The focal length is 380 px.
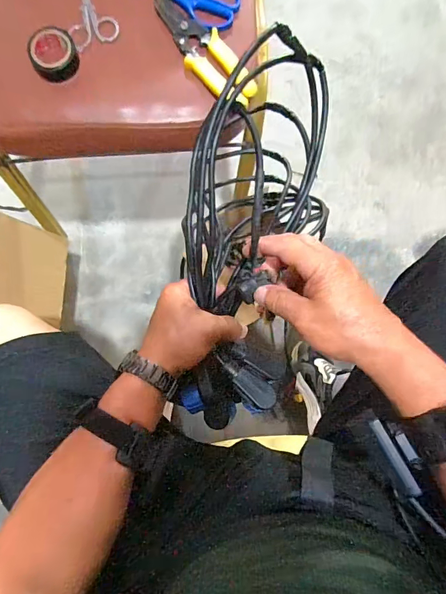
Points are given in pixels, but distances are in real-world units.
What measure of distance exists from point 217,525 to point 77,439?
0.15 metres

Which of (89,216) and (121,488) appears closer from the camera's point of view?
(121,488)

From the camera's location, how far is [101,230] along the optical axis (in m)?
0.87

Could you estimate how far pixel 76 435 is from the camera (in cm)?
31.9

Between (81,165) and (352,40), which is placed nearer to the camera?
(81,165)

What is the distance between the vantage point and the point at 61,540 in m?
0.26

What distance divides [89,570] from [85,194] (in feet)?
2.65

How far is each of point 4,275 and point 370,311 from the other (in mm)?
533

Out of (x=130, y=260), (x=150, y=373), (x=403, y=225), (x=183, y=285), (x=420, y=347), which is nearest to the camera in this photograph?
(x=420, y=347)

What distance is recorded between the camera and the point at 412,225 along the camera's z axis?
0.94 meters

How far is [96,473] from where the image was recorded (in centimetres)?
29.5

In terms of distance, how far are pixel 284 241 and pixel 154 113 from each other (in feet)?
0.83

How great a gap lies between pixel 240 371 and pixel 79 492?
19.1 cm

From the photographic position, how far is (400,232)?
3.043 feet

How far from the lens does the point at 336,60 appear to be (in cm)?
98.3

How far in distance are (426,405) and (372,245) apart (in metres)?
0.68

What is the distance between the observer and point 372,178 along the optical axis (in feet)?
3.13

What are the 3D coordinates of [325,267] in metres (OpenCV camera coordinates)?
(0.083, -0.023, 0.313)

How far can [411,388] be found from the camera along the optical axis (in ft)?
0.93

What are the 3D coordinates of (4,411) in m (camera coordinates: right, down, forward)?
(-0.203, 0.107, 0.330)

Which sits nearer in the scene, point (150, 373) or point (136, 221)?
point (150, 373)

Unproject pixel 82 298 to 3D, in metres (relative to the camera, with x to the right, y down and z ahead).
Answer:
(-0.316, 0.006, 0.832)

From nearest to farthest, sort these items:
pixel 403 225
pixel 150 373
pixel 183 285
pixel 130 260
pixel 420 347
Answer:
pixel 420 347, pixel 150 373, pixel 183 285, pixel 130 260, pixel 403 225
